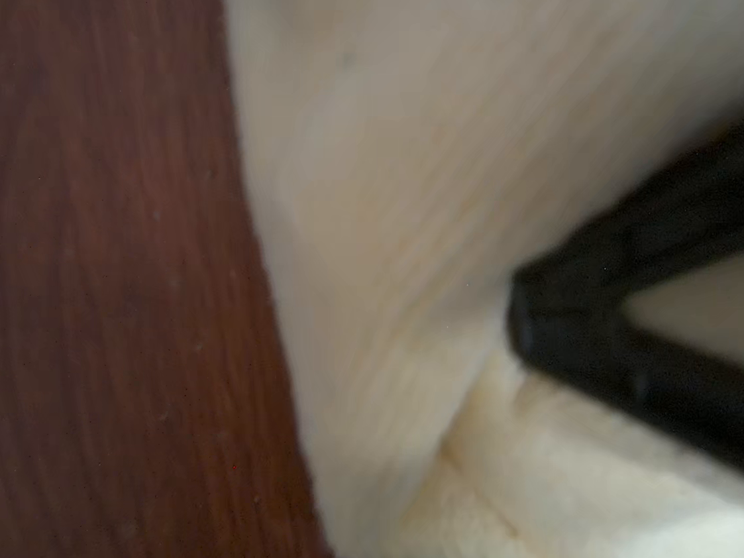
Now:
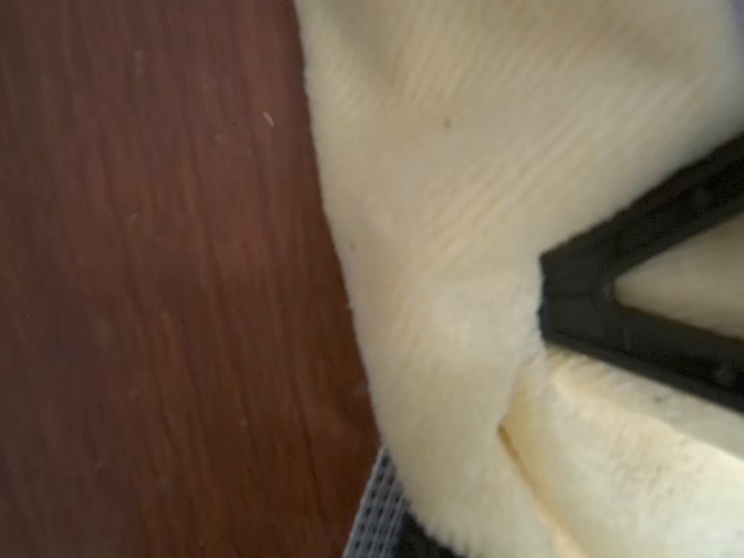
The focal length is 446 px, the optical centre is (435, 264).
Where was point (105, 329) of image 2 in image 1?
[173, 283]
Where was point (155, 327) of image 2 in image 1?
[220, 284]
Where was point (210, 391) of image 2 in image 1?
[269, 349]
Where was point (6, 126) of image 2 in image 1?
[89, 80]
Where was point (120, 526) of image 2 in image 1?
[178, 479]
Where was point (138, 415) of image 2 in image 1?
[200, 369]
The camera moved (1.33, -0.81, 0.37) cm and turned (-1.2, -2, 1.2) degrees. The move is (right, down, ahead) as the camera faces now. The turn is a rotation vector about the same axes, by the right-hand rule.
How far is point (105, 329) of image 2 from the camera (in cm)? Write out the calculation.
Same point in image 1: (173, 283)
Lens distortion: small
Corrected for the turn = (173, 283) rotated by (1.2, 2, -1.2) degrees = (194, 279)
Disparity in x = 194 - 105 = 89 px
Pixels from centre = 194 - 435 = -241 px
Depth = (focal length * move right - pixels from centre * move ahead) / disparity = (446 * 1.33 - (-241) * 0.37) / 89 = (593.18 - (-89.17)) / 89 = 682.35 / 89 = 7.7 cm
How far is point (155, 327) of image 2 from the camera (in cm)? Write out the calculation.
Same point in image 1: (220, 284)
Lens distortion: small
Corrected for the turn = (220, 284) rotated by (1.2, 2, -1.2) degrees = (239, 279)
Disparity in x = 239 - 155 = 84 px
Pixels from centre = 239 - 435 = -196 px
Depth = (focal length * move right - pixels from centre * move ahead) / disparity = (446 * 1.33 - (-196) * 0.37) / 84 = (593.18 - (-72.52)) / 84 = 665.7 / 84 = 7.9 cm
